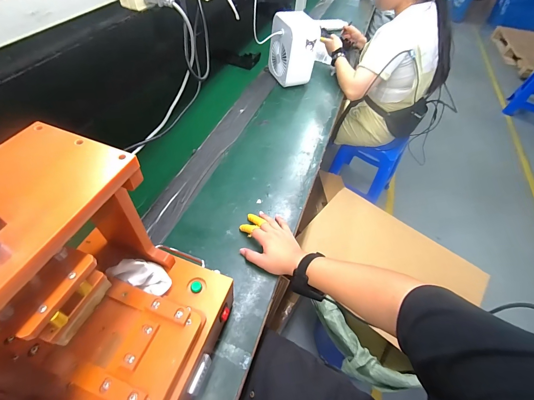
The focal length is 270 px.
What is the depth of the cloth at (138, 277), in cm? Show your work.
Endpoints: (110, 267), (167, 291)
Actual span ≈ 9.1 cm
Span in pixels = √((167 − 110)² + (291 − 267)²) = 62 px
Distance = focal length × actual span / span in pixels = 270 × 9.1 / 62 = 39.6 cm
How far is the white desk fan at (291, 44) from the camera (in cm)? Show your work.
Endpoints: (296, 10), (288, 87)
Actual span ≈ 27.6 cm
Span in pixels = √((296 − 288)² + (87 − 10)²) = 77 px
Distance = focal length × actual span / span in pixels = 270 × 27.6 / 77 = 96.8 cm
